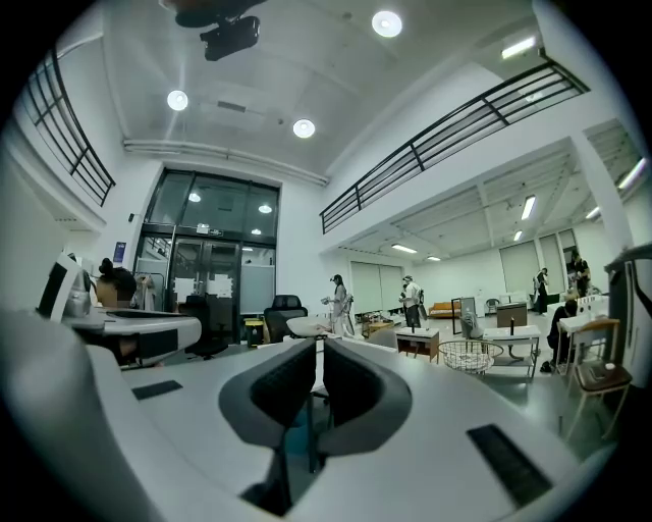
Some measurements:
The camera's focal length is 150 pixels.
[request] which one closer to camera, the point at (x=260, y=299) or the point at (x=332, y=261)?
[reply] The nearer one is the point at (x=260, y=299).
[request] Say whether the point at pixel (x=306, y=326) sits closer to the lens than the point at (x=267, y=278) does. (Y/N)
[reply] Y
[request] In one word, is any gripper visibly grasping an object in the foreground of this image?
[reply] No
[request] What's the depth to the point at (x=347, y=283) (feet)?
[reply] That's 15.0 feet.
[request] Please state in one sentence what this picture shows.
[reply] The picture shows a fisheye view of a spacious, white-walled interior with desks, chairs, several people and an upper level bordered by dark railings.
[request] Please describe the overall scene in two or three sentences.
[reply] A wide-angle lens captures a bright, high-ceilinged room with white walls, tall glass doors and a railed upper level. Pale work surfaces and dark office chairs occupy the foreground, while further tables, chairs and a wire basket-like object stand on the right. One person is near a desk on the left, and several others are spread across the room's centre and right side.
